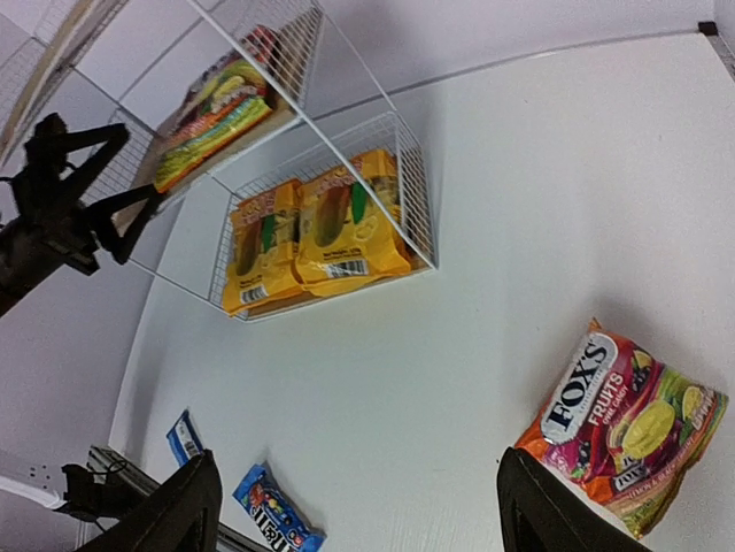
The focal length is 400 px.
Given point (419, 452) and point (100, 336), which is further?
point (100, 336)

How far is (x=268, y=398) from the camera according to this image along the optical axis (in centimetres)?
49.7

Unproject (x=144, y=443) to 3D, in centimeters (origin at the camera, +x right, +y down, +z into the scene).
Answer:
(-39.9, 30.8, 61.3)

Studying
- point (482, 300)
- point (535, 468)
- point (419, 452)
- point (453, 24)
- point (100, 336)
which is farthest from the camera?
point (100, 336)

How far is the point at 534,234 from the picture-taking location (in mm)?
392

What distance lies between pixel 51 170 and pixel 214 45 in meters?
0.54

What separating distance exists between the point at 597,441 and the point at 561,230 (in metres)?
0.22

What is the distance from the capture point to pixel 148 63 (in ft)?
2.14

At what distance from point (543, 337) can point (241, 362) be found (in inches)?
16.17

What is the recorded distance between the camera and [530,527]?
0.07 meters

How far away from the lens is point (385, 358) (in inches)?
16.91

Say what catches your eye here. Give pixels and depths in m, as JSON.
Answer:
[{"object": "shelf", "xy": [299, 104], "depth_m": 0.261}]

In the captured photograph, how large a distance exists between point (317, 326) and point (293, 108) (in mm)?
303

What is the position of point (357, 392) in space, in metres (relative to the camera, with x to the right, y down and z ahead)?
(-0.002, 0.130, 0.431)

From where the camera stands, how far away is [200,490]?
0.08 meters

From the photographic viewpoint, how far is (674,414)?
223mm

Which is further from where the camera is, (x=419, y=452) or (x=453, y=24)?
(x=453, y=24)

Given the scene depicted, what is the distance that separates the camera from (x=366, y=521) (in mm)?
357
